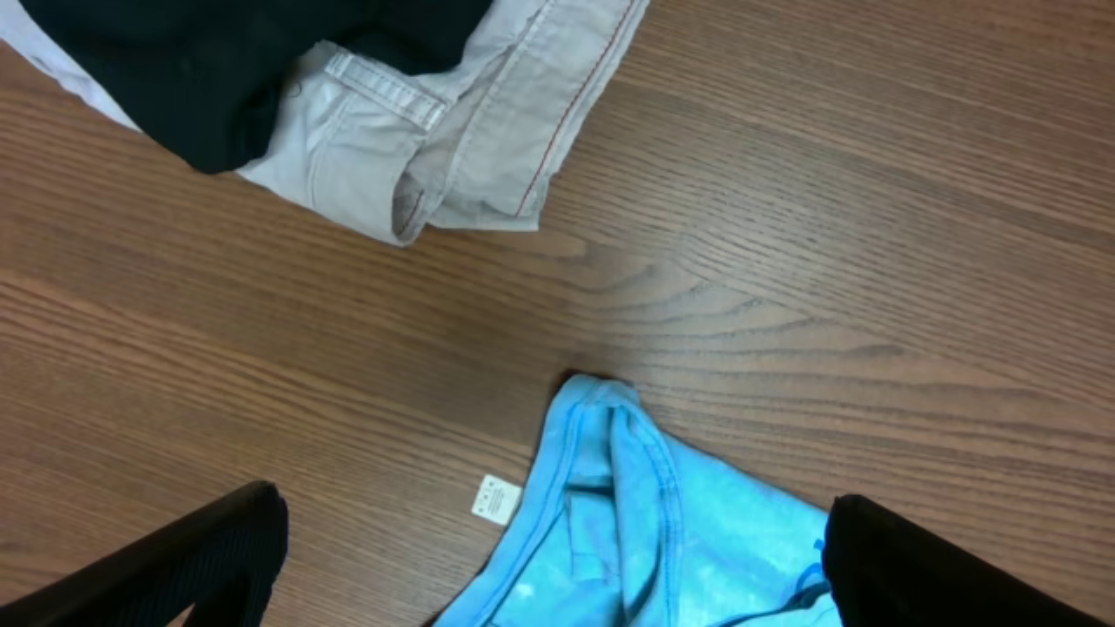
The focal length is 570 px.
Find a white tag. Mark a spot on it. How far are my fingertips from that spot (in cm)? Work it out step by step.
Where the fingertips would meet: at (553, 514), depth ≈ 9.5 cm
White tag: at (493, 502), depth ≈ 33.3 cm
Forward = object depth - fingertip depth = 33.3 - 9.5 = 23.8 cm
Right of the fingertips ≈ -3.8 cm
Down from the fingertips ≈ 7.7 cm
Distance = √(forward² + right² + down²) = √(23.8² + (-3.8)² + 7.7²) = 25.3 cm
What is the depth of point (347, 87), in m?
0.216
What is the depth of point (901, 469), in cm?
32.2
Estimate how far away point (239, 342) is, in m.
0.329
